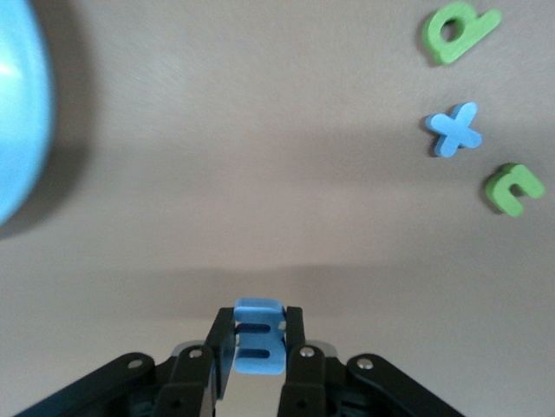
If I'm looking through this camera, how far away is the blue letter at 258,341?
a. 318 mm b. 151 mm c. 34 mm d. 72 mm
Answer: b. 151 mm
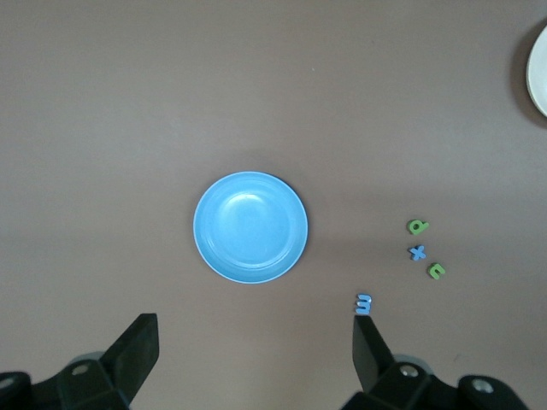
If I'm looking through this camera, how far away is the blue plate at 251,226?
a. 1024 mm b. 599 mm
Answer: b. 599 mm
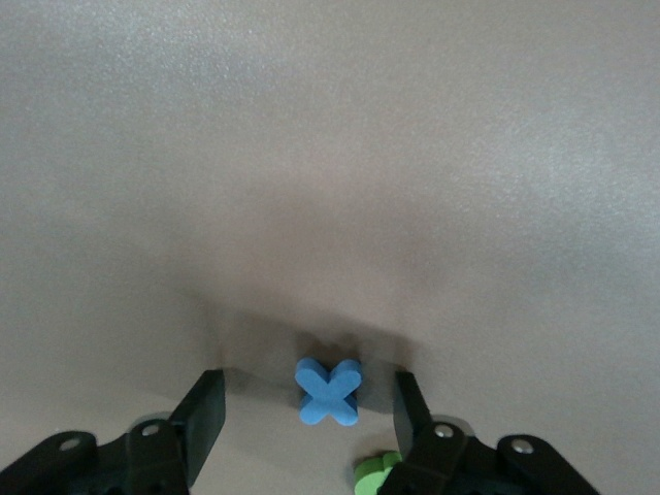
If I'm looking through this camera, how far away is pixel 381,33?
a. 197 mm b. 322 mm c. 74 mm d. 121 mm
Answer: d. 121 mm
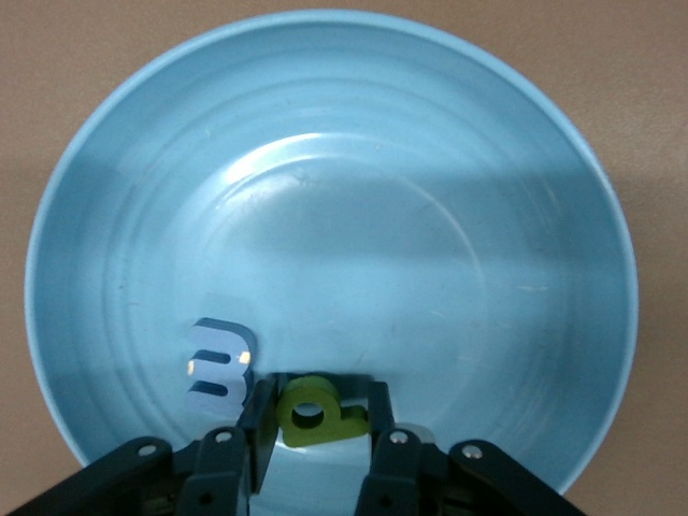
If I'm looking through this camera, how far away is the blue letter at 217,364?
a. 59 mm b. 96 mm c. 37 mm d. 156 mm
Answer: d. 156 mm
